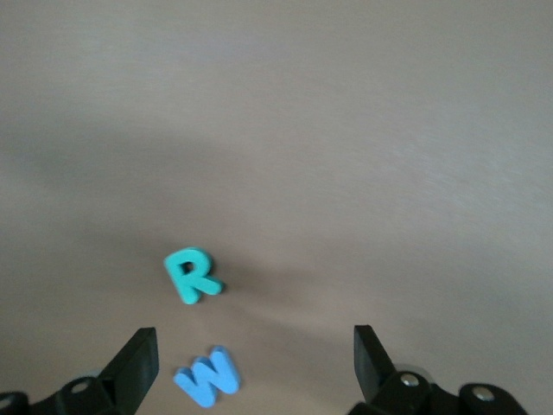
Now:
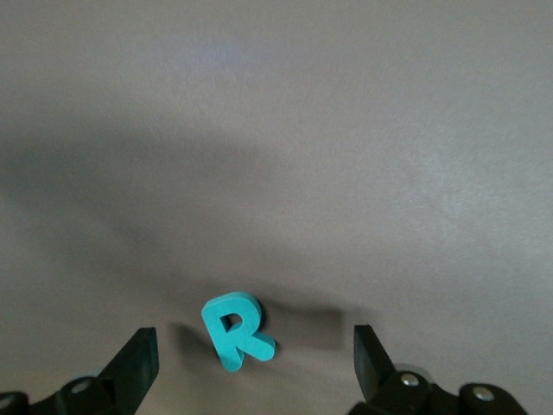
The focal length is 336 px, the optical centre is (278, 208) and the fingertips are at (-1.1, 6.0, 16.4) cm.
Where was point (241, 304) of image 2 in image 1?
[195, 255]
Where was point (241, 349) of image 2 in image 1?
[195, 287]
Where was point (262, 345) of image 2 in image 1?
[211, 284]
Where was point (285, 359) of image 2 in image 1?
[231, 295]
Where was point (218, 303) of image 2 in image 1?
[177, 254]
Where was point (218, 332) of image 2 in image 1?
[177, 275]
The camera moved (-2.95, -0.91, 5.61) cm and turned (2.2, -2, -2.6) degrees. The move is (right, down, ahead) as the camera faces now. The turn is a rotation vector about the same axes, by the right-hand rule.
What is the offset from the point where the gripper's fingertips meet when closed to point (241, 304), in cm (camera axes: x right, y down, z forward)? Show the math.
Match in image 1: (195, 255)
Lens distortion: small
Without the rotation = (195, 255) rotated by (-2.2, 2, 2.6) degrees = (205, 264)
Shift in y = 264 - 304 = -40 px
Pixels from centre = 264 - 208 = 56 px
Depth = (focal length × move down - pixels from centre × move ahead) / shift = (336 × (-0.91) - 56 × 5.61) / (-40) = (-305.76 - 314.16) / (-40) = -619.92 / (-40) = 15.5 cm
Right of the camera = (x - centre x) × depth / focal length = (241 - 278) × 15.5 / 336 = -1.7 cm
Down from the camera = (y - centre y) × depth / focal length = (304 - 208) × 15.5 / 336 = 4.4 cm
From the fingertips = (right, down, depth) - fingertips = (-1.7, 4.4, 15.5) - (-1.1, 6.0, 16.4) = (-0.6, -1.6, -0.9) cm
Is that point where the fingertips would close? maybe
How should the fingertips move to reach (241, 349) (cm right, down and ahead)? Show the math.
Match in image 1: (195, 287)
Lens distortion: small
Without the rotation = (195, 287) rotated by (-2.2, 2, 2.6) degrees = (203, 296)
Shift in y = 296 - 349 = -53 px
Pixels from centre = 296 - 208 = 88 px
Depth = (focal length × move down - pixels from centre × move ahead) / shift = (336 × (-0.91) - 88 × 5.61) / (-53) = (-305.76 - 493.68) / (-53) = -799.44 / (-53) = 15.1 cm
Right of the camera = (x - centre x) × depth / focal length = (241 - 278) × 15.1 / 336 = -1.7 cm
Down from the camera = (y - centre y) × depth / focal length = (349 - 208) × 15.1 / 336 = 6.3 cm
From the fingertips = (right, down, depth) - fingertips = (-1.7, 6.3, 15.1) - (-1.1, 6.0, 16.4) = (-0.6, 0.3, -1.3) cm
Is that point where the fingertips would close? yes
